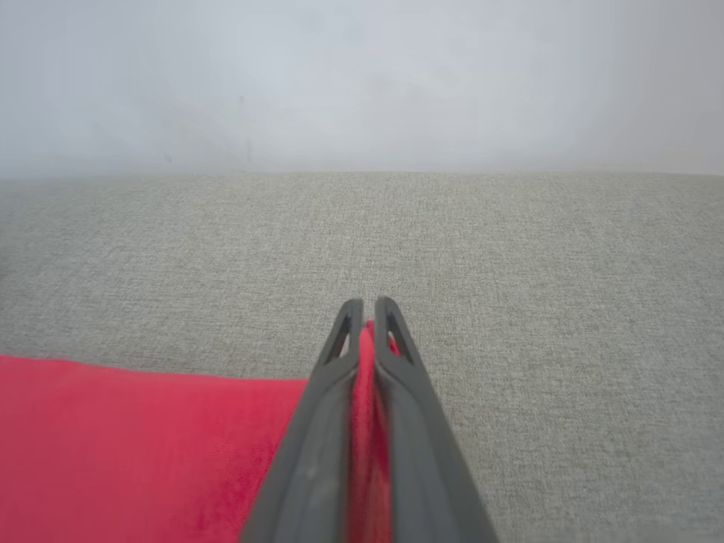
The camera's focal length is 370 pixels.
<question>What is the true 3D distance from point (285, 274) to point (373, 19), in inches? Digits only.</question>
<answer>10.3</answer>
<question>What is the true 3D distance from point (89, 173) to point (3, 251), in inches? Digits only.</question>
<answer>11.1</answer>
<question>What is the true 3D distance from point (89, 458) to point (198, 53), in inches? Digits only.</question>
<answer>14.4</answer>
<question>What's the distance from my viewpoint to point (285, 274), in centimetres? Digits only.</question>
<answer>20.3</answer>
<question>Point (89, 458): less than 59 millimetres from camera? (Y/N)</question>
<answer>N.</answer>
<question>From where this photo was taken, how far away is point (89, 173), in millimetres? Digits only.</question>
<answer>480</answer>
